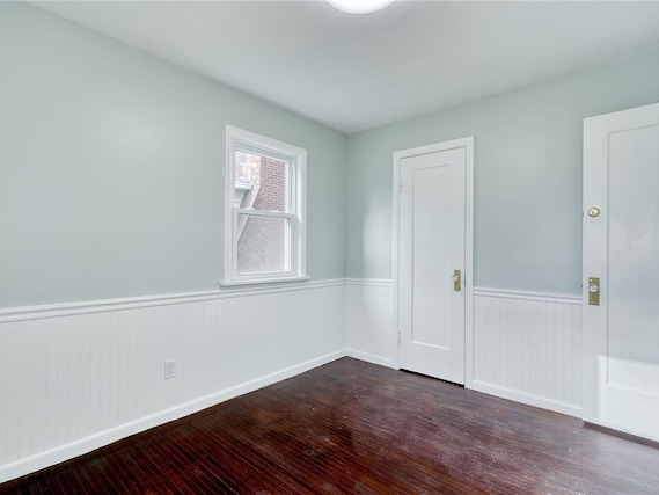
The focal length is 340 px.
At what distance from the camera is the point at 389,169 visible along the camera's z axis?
3.71 metres

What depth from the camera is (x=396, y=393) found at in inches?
118

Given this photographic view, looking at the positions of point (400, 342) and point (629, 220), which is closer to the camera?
point (629, 220)

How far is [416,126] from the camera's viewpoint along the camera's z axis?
352cm

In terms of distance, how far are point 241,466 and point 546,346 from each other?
2.44 metres

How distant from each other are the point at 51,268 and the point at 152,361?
885mm

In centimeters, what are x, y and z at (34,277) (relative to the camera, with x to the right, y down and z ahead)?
(-168, 17, 186)

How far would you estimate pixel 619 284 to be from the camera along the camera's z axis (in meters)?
2.46

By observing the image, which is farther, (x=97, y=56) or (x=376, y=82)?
(x=376, y=82)

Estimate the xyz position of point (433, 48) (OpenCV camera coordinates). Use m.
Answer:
(0.69, -1.33, 2.31)

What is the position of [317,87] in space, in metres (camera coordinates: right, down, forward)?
(-0.10, -1.33, 2.84)

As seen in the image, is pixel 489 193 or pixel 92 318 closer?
pixel 92 318

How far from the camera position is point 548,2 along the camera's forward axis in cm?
193

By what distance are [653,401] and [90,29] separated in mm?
4304

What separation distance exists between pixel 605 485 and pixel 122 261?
3.08 m

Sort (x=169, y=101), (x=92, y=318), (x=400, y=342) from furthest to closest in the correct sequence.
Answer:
(x=400, y=342)
(x=169, y=101)
(x=92, y=318)

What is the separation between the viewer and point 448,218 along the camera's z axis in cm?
331

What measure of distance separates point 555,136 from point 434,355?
2.15m

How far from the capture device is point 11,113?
5.84 ft

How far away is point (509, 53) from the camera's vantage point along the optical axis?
7.91 feet

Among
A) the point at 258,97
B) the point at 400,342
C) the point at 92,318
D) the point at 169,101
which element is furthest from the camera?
the point at 400,342

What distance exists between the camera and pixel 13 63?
5.86 ft

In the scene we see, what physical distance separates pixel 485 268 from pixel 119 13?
3248mm
